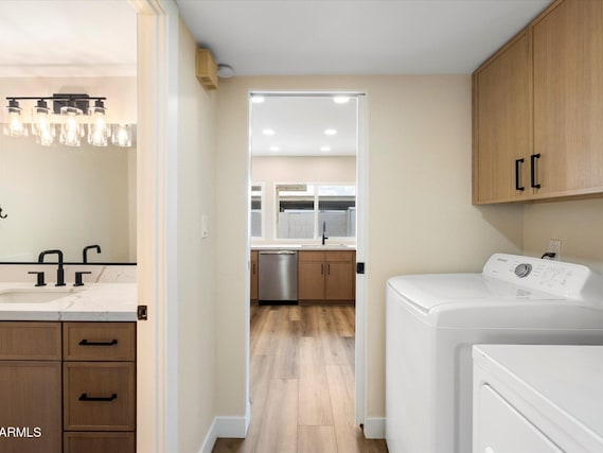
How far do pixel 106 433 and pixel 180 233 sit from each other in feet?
2.99

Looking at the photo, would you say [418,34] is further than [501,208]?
No

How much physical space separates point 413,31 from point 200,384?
2.09 metres

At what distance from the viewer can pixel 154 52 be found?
49.8 inches

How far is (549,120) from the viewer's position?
136 cm

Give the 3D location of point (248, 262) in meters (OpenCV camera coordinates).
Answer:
(-0.34, 0.23, 2.07)

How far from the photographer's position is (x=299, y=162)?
18.6 feet

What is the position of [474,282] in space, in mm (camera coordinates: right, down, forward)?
(891, 289, 1656)

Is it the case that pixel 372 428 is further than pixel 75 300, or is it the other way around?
pixel 372 428

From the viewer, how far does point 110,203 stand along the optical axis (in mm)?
2096

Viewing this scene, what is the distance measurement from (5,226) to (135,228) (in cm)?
78

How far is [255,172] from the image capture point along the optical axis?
5.63 m

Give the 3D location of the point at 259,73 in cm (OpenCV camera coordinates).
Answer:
(-26, -94, 199)

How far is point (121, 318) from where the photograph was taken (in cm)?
140

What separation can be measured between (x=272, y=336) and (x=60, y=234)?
2370mm

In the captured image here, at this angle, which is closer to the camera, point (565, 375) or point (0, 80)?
point (565, 375)

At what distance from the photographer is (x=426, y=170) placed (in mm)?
2015

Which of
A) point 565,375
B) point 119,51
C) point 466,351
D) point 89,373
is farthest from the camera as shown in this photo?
point 119,51

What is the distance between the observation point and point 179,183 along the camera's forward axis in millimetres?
1417

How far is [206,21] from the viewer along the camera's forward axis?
1482 millimetres

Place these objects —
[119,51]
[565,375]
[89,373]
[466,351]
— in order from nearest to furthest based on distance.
[565,375] < [466,351] < [89,373] < [119,51]

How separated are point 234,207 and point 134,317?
867 mm

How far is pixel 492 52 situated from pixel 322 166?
13.0ft
